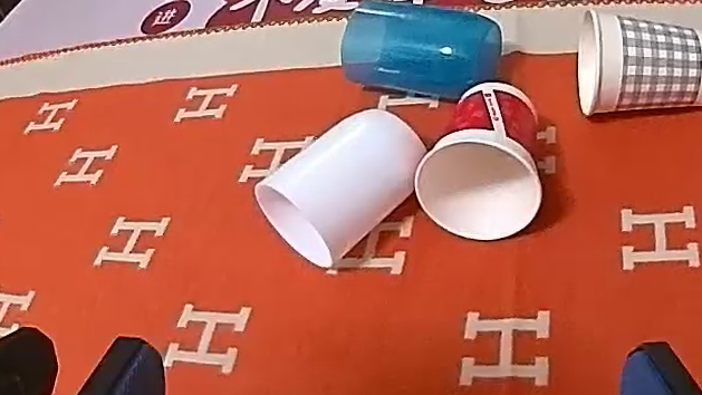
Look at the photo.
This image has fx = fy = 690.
> How far back from the lens is the red cup? Write skip for anything that's not in the picture.
It's 39.4 cm away.
> Give a pixel on a blue cup, and its distance along the optical axis in cm. Write skip for anything that's not in the picture.
(421, 49), 49.0 cm
> Where in the image do you see an orange cloth, and how far from the camera (in cm)? Write skip for anything that's not in the picture.
(698, 304), 35.4 cm
> Find the checked cup and give the pixel. Write skip for anything that's not in the picture.
(647, 66)
